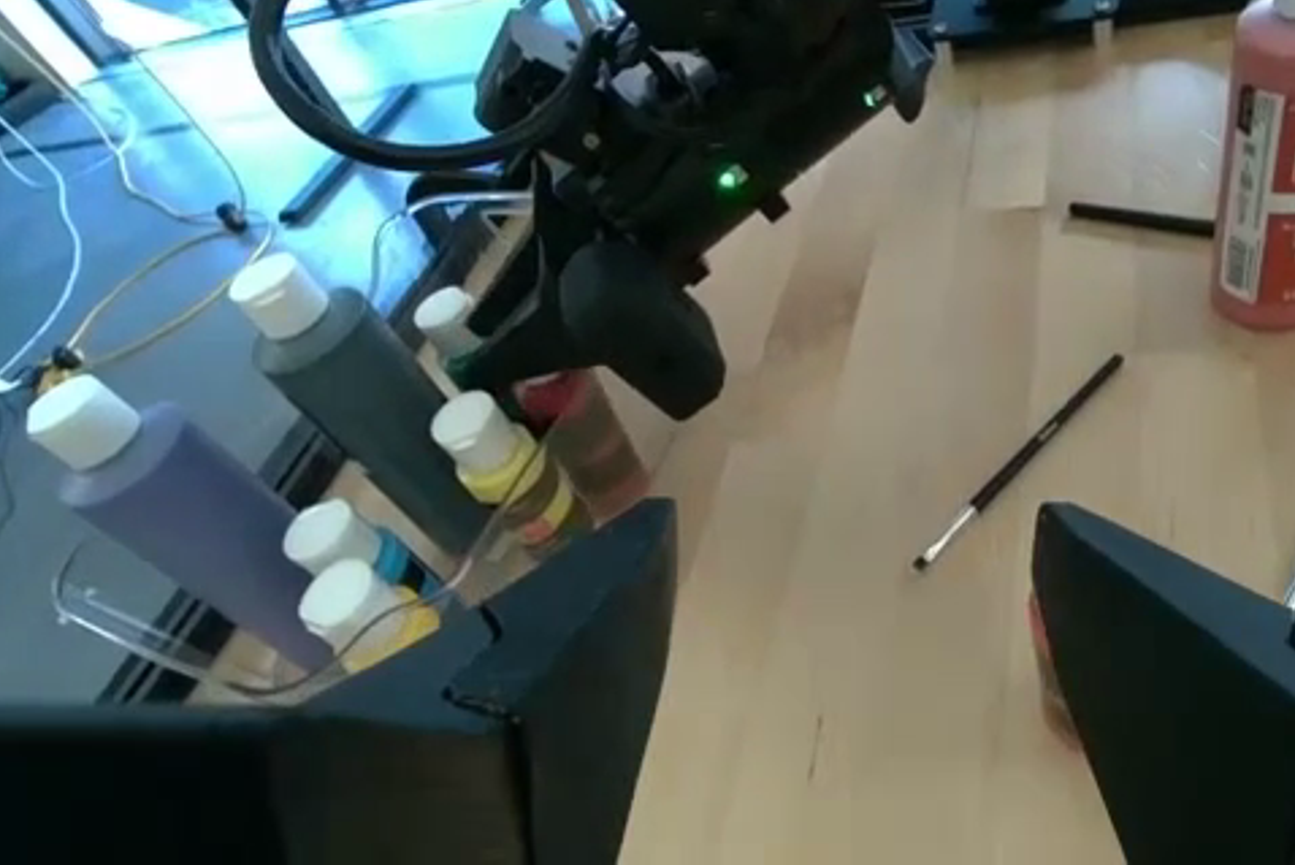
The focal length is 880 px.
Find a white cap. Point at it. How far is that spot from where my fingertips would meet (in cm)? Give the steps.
Where the fingertips would meet: pixel (853, 539), depth ~ 11.0 cm
White cap: pixel (79, 421), depth ~ 30.6 cm
Ahead = object depth - fingertip depth = 30.6 - 11.0 = 19.6 cm
Right of the fingertips ~ -25.4 cm
Down from the fingertips ~ -0.6 cm
Total distance = sqrt(ahead**2 + right**2 + down**2) = sqrt(19.6**2 + (-25.4)**2 + (-0.6)**2) = 32.1 cm
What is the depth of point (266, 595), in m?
0.363
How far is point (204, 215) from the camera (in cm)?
284.1
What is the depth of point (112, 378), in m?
2.294
